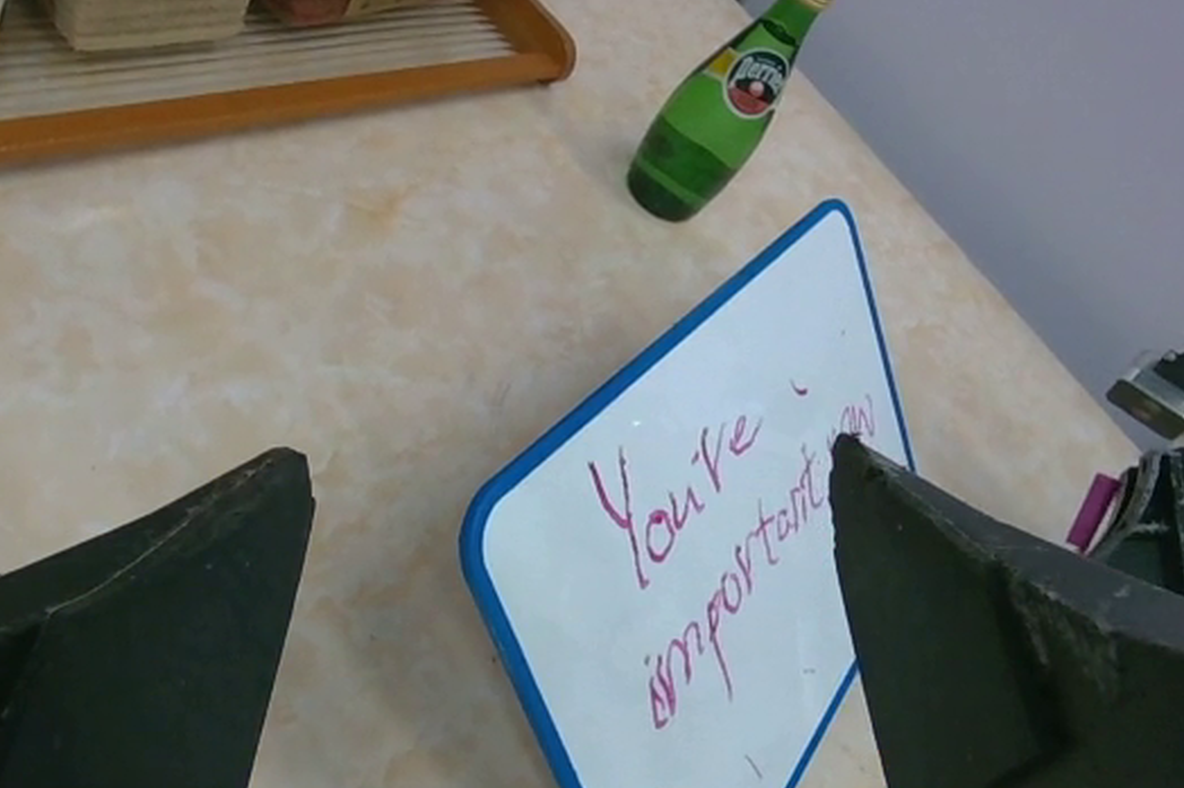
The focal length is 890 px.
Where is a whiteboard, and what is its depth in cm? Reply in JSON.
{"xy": [649, 554], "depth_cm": 31.7}
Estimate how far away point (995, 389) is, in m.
0.695
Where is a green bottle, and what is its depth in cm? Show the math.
Position in the image: (710, 127)
Opposite edges: (702, 65), (771, 117)
Size in the image = sqrt((771 - 702)**2 + (117 - 65)**2) = 86 px
Actual size ~ 5.5 cm
Depth = focal length * actual size / size in the image = 890 * 5.5 / 86 = 56.9 cm
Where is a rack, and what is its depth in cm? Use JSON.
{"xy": [41, 102], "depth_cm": 43.9}
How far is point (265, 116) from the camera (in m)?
0.490
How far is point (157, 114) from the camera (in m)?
0.453
